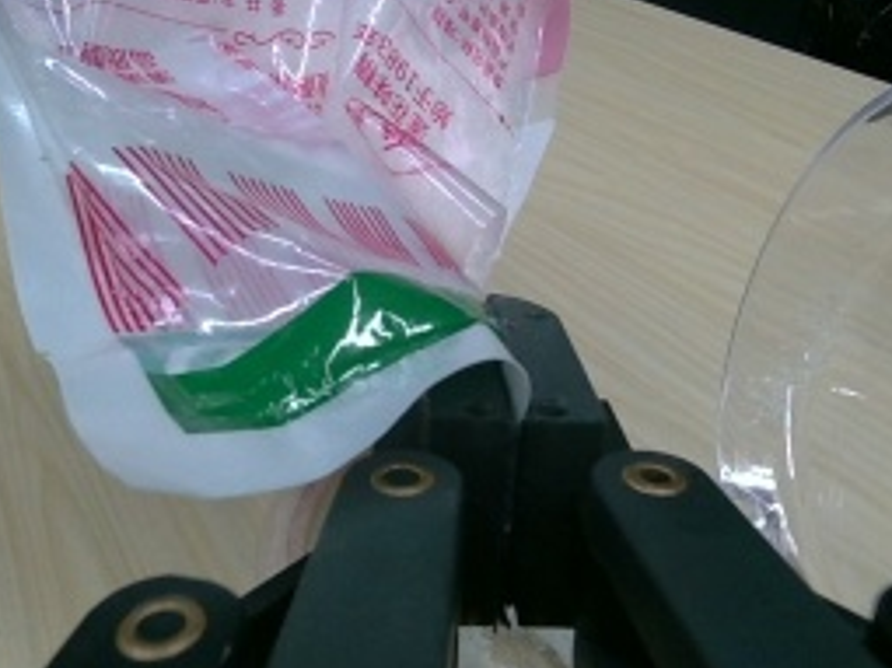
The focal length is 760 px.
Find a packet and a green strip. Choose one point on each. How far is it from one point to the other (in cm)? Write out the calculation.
Packet: at (166, 40), depth ≈ 10.7 cm
Green strip: at (376, 320), depth ≈ 8.7 cm
Difference across the image ≈ 5.0 cm
Depth difference = 10.7 - 8.7 = 2.0 cm
Distance = √(difference across the image² + depth difference²) = √(5.0² + 2.0²) = 5.4 cm
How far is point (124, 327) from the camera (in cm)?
8.7
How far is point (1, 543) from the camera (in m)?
0.259
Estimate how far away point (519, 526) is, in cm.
8.2
